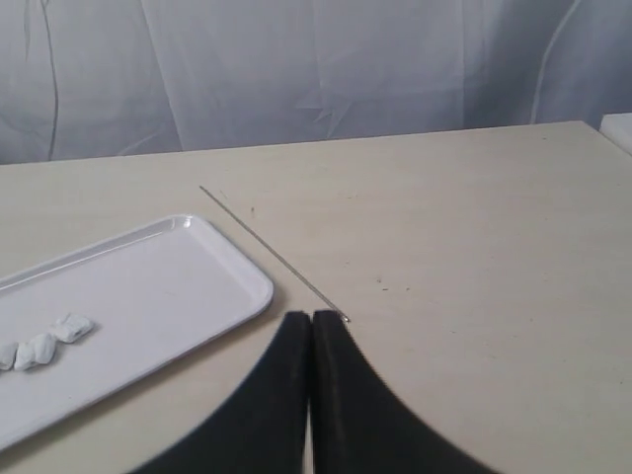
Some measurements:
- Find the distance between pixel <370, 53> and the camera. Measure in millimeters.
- 724 millimeters.
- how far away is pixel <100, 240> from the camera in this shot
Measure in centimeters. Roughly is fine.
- Maybe 51 centimeters.
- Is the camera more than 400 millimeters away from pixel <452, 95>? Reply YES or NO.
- YES
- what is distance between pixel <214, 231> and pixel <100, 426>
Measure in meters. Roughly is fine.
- roughly 0.21 meters
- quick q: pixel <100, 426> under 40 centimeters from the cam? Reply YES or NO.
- YES
